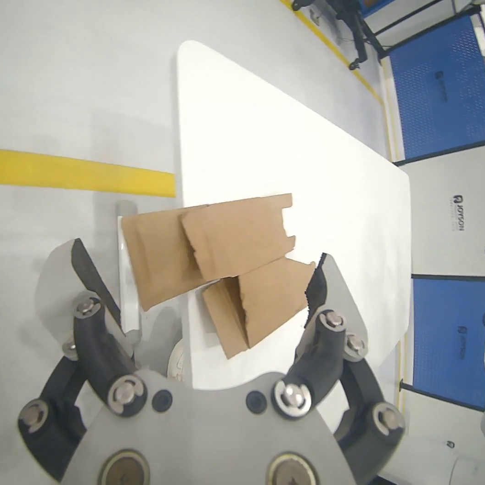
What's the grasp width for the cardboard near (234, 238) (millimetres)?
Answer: roughly 75 mm
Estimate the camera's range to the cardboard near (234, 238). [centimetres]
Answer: The cardboard near (234, 238) sits about 22.5 cm away.
